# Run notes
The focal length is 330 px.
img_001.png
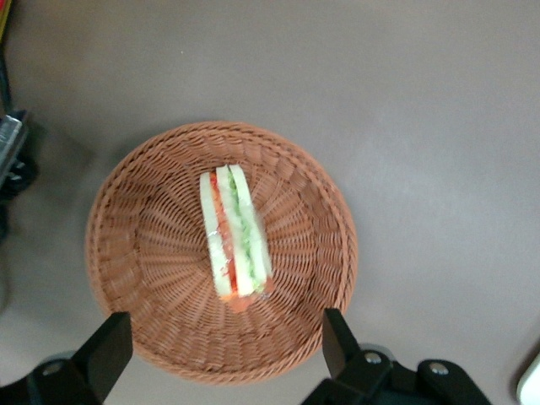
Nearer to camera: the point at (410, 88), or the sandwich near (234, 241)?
sandwich near (234, 241)

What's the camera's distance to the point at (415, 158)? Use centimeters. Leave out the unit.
38.5

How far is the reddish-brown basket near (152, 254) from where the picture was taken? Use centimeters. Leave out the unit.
39.4

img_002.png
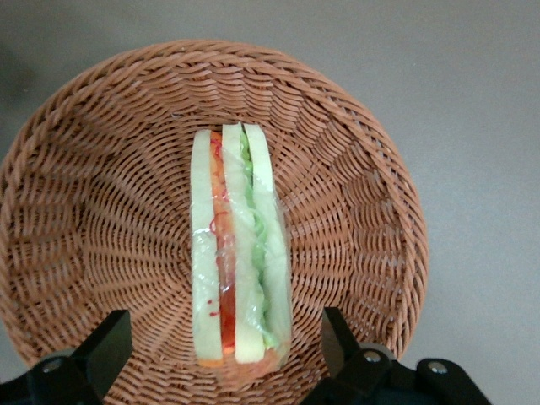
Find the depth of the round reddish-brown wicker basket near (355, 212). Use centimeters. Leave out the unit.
24.6

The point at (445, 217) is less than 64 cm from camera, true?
Yes

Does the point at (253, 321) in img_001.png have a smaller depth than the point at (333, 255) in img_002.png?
No

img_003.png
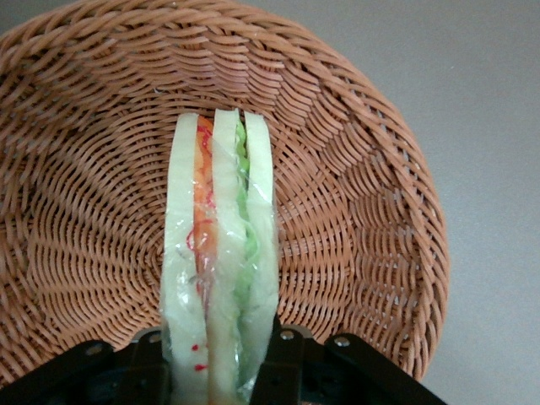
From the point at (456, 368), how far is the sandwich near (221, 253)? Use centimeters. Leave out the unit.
22.5

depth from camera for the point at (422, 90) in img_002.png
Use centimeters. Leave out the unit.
25.1

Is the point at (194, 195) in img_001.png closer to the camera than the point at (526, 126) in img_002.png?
No

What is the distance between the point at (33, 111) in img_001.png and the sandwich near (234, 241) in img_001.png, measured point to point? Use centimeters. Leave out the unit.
30.3

